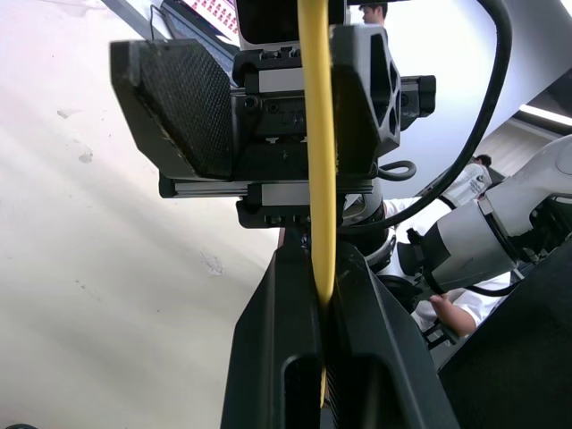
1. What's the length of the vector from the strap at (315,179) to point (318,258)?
About 0.014 metres, straight-line.
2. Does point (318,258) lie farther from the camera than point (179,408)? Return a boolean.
false
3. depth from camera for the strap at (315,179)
Depth: 0.062 metres.
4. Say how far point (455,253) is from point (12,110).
It's about 0.374 metres.
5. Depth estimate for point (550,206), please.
0.245 metres.
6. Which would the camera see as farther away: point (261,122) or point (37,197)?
My answer is point (37,197).
